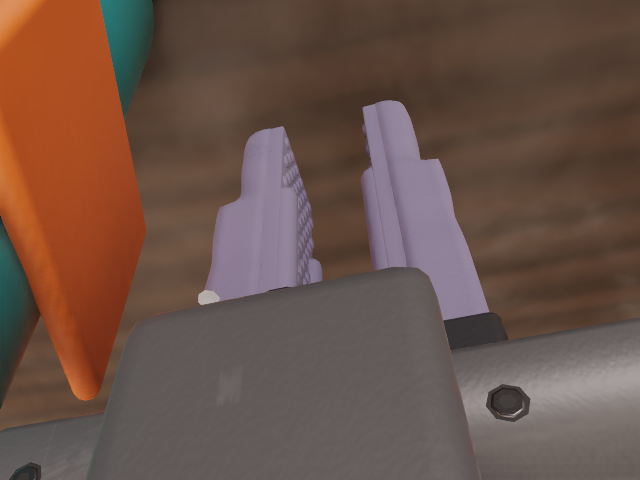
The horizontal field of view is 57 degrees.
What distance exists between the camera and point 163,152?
208 mm

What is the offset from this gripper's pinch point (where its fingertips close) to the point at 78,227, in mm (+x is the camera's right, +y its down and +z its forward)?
(-44, 19, -59)

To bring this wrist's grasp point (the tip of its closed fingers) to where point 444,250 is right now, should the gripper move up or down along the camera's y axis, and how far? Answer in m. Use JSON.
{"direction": "down", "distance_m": 0.023}

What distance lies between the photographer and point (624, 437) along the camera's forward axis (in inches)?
2.39

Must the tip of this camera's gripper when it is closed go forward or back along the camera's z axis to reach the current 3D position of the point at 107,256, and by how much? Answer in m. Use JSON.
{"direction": "back", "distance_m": 0.043}

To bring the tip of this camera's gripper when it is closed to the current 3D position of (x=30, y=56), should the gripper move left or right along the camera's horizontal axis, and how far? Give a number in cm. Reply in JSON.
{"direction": "left", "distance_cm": 4.3}

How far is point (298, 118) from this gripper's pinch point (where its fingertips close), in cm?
5.0

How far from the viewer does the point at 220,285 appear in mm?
109

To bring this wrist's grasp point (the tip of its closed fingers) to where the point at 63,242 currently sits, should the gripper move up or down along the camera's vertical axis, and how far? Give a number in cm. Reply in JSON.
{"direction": "down", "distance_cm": 2.2}

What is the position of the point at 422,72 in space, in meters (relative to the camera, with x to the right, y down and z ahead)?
(0.033, -0.054, 0.191)

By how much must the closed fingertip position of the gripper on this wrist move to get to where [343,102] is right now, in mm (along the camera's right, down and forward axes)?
(4, -25, 41)

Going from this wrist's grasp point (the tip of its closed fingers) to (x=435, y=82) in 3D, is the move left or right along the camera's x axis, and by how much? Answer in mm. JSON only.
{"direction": "right", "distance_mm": 34}

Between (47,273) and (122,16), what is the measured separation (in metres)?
0.079

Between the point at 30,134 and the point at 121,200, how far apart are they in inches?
1.71

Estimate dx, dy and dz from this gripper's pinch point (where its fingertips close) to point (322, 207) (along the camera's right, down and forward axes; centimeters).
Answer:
(-0.3, 0.9, 7.0)

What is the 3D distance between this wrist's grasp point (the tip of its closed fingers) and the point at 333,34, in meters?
0.049

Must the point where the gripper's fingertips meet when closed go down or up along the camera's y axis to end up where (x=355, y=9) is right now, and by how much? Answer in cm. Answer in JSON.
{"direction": "up", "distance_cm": 4.8}

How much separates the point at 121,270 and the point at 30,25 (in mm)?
56

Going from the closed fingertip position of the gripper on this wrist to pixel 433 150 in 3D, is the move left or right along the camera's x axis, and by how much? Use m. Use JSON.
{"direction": "right", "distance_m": 0.037}

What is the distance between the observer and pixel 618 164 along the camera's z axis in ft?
0.715
